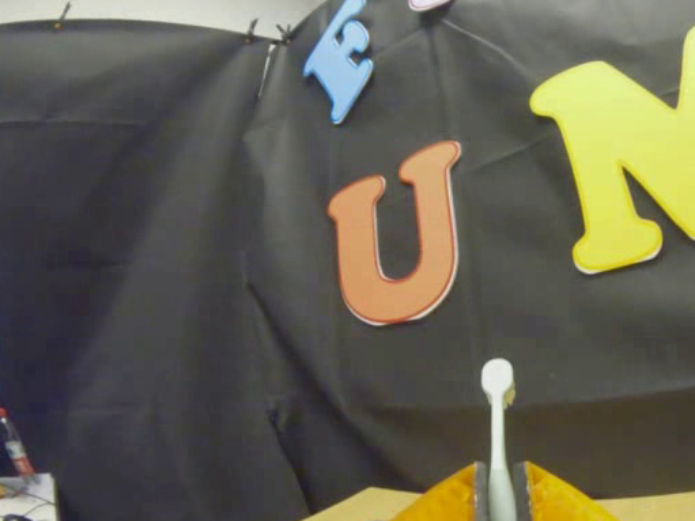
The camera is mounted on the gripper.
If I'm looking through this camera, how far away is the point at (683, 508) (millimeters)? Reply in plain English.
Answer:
The point at (683, 508) sits about 312 millimeters away.
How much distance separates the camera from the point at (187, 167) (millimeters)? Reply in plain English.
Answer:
Approximately 1077 millimeters.
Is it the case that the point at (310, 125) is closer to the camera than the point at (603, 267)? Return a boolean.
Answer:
false
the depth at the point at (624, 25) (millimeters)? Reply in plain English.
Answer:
Approximately 426 millimeters.
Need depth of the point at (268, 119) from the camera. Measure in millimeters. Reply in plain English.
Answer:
Maybe 1156 millimeters.
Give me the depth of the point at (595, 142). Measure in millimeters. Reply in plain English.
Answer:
Approximately 462 millimeters.
